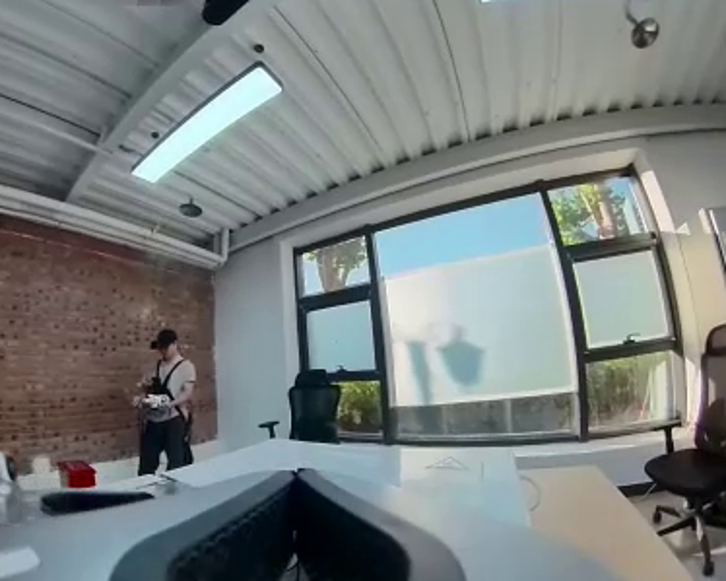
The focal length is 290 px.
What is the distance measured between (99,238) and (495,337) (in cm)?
376.3

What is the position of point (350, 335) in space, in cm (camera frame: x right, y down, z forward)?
(-12.0, 44.3, 292.0)

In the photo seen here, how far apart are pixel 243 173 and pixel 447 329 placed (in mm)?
2255

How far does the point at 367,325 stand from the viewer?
286.6 centimetres

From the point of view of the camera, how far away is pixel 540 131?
2.213 metres

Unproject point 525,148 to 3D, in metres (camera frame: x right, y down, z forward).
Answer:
(1.328, -1.153, 2.249)

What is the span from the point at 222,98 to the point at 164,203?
173.6cm

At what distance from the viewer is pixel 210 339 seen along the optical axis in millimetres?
3184

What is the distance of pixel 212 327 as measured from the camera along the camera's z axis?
325.8cm

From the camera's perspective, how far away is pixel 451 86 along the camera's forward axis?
6.133 ft

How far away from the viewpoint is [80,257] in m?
1.963

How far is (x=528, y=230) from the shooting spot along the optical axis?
2501 mm

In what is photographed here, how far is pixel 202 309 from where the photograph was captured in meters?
3.177

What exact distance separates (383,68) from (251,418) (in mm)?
3275

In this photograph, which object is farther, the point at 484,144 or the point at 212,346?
the point at 212,346

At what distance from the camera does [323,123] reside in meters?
2.064

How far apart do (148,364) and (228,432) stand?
1.215m

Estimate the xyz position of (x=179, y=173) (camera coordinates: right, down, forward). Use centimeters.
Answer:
(-153.5, -107.2, 219.0)

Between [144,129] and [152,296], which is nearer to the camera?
[144,129]

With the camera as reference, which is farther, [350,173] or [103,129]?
[350,173]

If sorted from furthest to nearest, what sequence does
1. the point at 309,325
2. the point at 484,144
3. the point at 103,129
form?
the point at 309,325 → the point at 484,144 → the point at 103,129

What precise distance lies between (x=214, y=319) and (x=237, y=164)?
76.21 inches

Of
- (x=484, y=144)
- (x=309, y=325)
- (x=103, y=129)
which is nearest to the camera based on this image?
(x=103, y=129)
